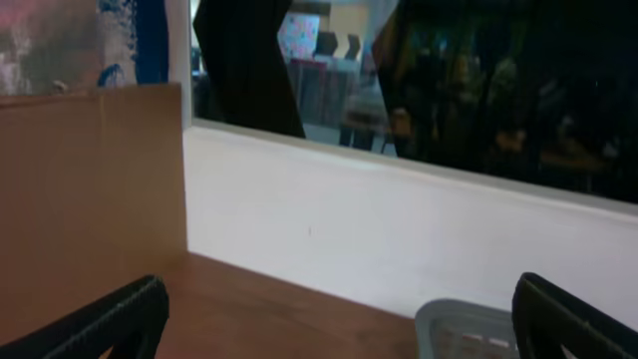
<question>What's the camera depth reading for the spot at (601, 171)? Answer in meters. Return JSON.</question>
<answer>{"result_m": 0.632}</answer>
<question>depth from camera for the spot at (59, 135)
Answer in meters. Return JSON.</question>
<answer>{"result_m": 0.529}</answer>
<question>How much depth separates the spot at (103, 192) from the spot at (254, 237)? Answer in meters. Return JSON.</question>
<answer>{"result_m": 0.223}</answer>
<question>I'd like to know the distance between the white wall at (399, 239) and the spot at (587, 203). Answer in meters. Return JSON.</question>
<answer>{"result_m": 0.368}</answer>
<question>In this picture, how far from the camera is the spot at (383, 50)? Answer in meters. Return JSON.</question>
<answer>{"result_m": 0.664}</answer>
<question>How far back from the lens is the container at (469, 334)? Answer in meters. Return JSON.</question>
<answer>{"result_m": 0.455}</answer>
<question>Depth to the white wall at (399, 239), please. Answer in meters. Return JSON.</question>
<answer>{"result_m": 0.732}</answer>
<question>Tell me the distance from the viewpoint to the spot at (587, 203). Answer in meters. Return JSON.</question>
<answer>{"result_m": 0.619}</answer>
